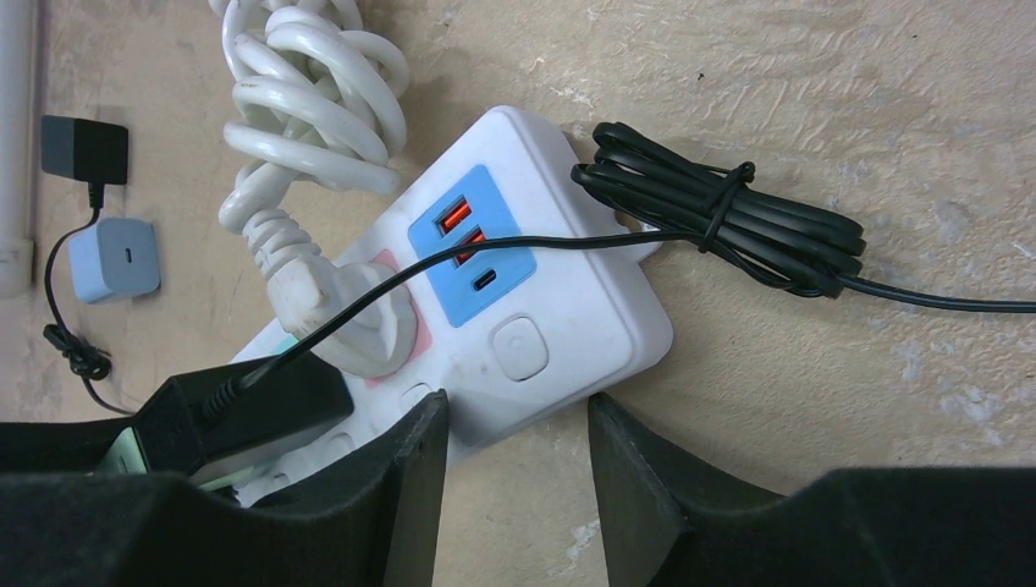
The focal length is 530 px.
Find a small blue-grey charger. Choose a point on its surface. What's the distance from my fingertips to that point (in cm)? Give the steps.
Where the fingertips would meet: pixel (521, 395), depth ≈ 14.8 cm
Small blue-grey charger: pixel (113, 251), depth ≈ 28.3 cm
Forward = object depth − fingertip depth = 28.3 − 14.8 = 13.5 cm
Right of the fingertips ≈ -22.3 cm
Down from the fingertips ≈ -5.3 cm
Straight-line distance = √(forward² + right² + down²) = √(13.5² + (-22.3)² + (-5.3)²) = 26.6 cm
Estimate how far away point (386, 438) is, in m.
0.102
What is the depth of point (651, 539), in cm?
7.3
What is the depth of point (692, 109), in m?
0.141
